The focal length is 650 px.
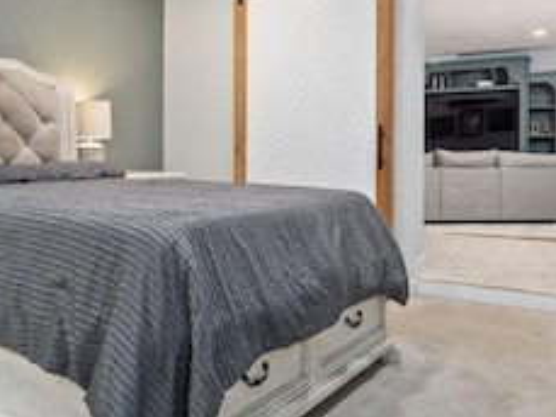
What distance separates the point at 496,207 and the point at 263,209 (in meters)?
6.63

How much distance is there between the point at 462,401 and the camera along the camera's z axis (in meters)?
2.77

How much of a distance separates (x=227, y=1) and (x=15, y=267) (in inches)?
147

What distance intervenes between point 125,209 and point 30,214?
1.01 feet

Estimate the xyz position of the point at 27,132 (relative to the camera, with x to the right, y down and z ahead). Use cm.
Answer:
(-162, -50, 400)

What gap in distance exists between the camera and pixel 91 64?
188 inches

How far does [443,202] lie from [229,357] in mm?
6883

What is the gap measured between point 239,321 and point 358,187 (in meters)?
2.93

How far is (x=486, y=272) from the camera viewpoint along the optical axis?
5.20 metres

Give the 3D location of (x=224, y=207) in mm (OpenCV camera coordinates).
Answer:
(-198, -11, 2282)

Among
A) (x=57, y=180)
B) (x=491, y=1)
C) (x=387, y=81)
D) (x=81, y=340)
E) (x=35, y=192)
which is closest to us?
(x=81, y=340)

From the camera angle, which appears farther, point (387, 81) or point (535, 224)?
point (535, 224)

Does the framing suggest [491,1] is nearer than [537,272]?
No

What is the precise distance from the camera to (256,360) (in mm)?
2022

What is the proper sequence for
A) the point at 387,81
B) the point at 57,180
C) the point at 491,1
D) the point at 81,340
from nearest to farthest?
1. the point at 81,340
2. the point at 57,180
3. the point at 387,81
4. the point at 491,1

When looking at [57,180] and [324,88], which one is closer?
[57,180]

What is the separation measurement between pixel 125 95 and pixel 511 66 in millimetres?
8310

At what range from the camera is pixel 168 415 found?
68.0 inches

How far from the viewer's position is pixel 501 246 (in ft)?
21.6

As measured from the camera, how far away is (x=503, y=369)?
318cm

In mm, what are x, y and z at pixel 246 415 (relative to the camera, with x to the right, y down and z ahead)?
(-113, 650, 2139)

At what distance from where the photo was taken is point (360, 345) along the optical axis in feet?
9.63

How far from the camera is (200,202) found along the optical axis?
243 cm
